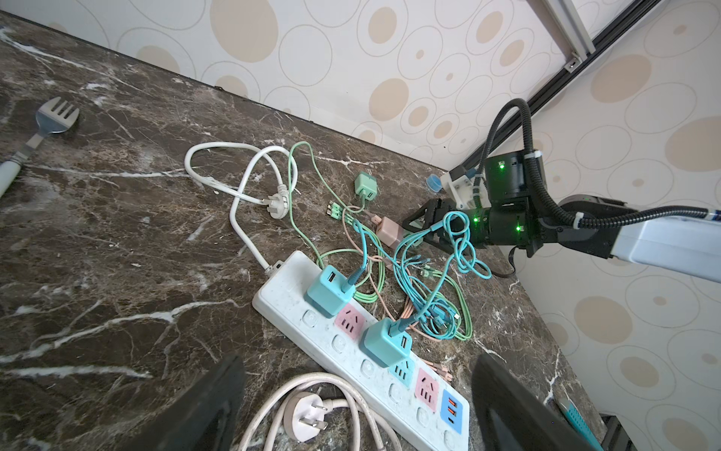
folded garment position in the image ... Can't see any folded garment
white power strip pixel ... <281, 288>
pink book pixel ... Not visible
